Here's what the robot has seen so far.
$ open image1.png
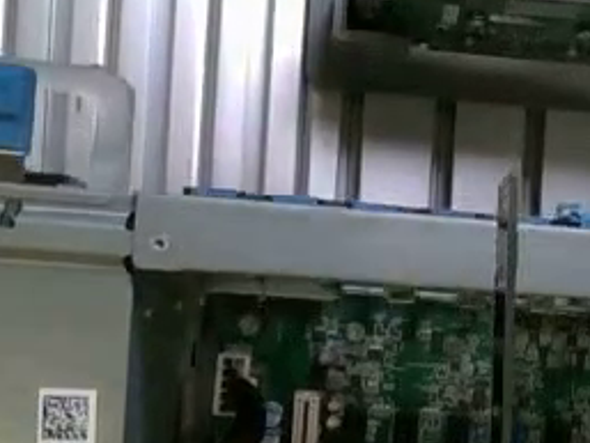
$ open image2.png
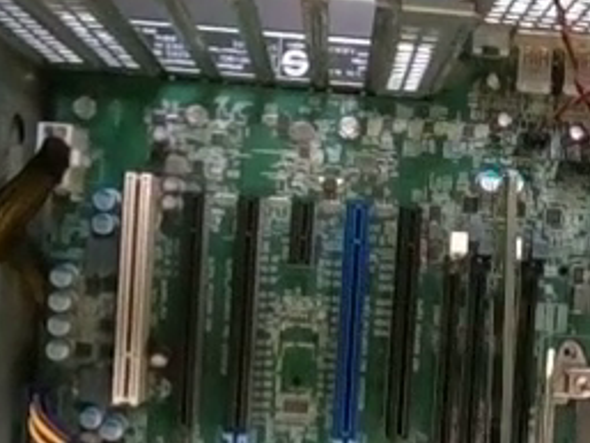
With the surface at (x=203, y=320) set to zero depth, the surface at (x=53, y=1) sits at -7.8 cm.
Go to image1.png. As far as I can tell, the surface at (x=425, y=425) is 35.8 cm from the camera.
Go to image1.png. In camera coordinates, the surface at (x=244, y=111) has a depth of 38.8 cm.
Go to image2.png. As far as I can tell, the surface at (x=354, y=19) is 26.9 cm from the camera.
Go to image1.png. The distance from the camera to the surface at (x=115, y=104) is 25.3 cm.
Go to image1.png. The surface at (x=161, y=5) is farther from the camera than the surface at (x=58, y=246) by 17.8 cm.
